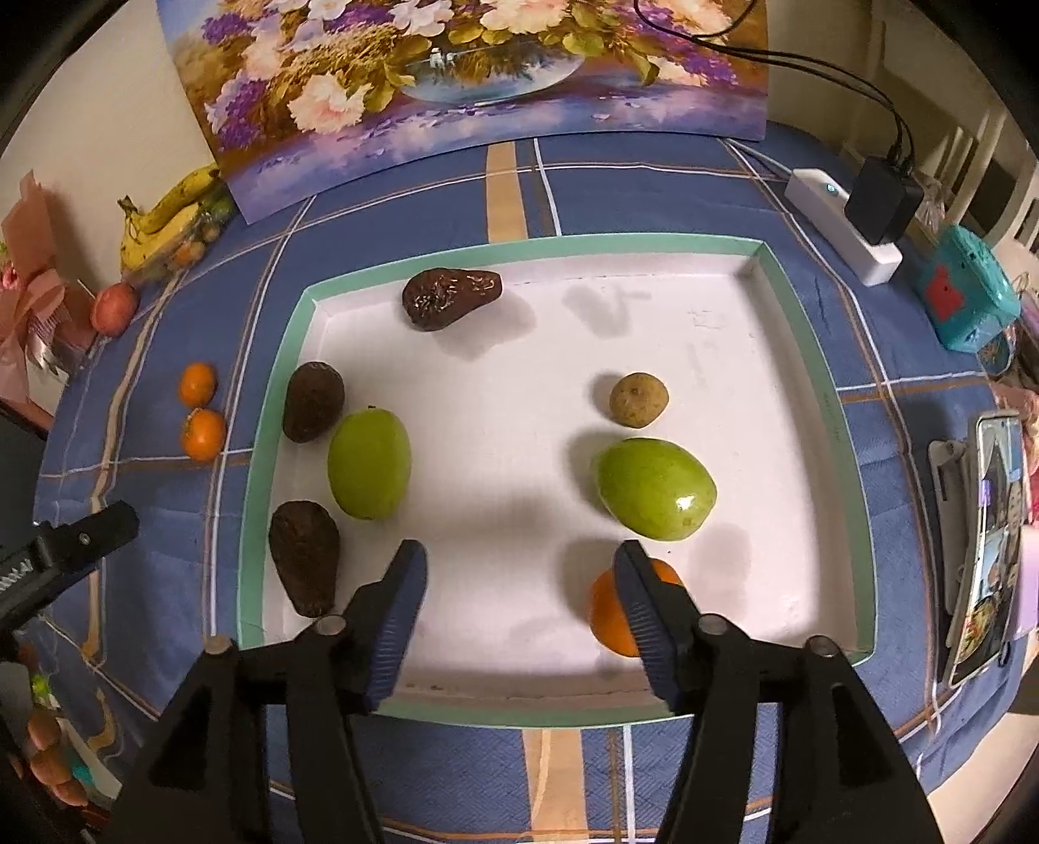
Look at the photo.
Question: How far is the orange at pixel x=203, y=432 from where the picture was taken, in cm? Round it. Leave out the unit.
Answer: 20

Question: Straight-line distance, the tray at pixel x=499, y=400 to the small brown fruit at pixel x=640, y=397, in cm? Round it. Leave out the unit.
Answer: 7

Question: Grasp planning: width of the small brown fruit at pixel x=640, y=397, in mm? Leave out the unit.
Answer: 24

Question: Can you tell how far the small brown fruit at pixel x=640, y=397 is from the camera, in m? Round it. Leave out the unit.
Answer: 0.17

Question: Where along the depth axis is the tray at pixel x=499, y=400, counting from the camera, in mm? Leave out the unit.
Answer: 200

